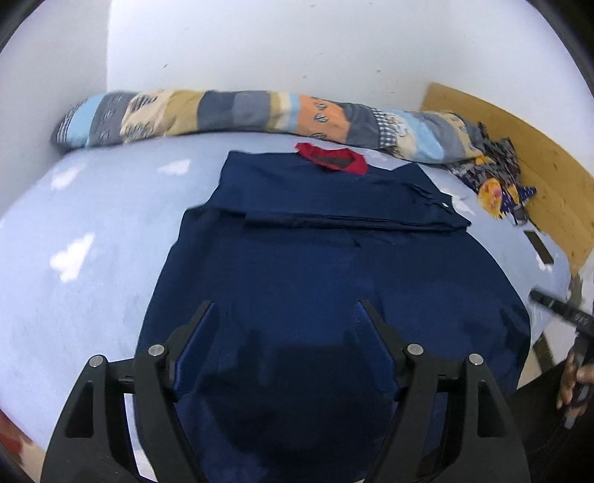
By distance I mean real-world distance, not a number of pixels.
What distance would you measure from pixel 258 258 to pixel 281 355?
0.114 metres

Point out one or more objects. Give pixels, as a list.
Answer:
- wooden board (538, 149)

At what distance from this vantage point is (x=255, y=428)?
132 mm

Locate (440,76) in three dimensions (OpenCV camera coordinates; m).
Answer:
(1.055, -1.141, 0.960)

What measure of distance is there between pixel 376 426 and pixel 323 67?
1.388 m

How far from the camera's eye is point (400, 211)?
0.371 metres

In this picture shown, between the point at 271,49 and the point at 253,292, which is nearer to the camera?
the point at 253,292

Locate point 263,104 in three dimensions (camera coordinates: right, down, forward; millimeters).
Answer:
(-68, -435, 613)

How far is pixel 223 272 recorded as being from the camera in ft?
0.749

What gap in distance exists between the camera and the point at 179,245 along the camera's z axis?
24.6 cm

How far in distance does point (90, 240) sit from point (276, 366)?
31.9 cm

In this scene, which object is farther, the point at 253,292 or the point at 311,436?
the point at 253,292

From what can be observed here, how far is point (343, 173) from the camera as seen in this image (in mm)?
444

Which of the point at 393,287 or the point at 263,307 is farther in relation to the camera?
the point at 393,287

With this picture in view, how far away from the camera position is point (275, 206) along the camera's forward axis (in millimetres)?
329

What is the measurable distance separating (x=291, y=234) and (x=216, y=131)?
0.566 meters

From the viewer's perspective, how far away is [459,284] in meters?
0.257

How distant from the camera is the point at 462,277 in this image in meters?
0.269
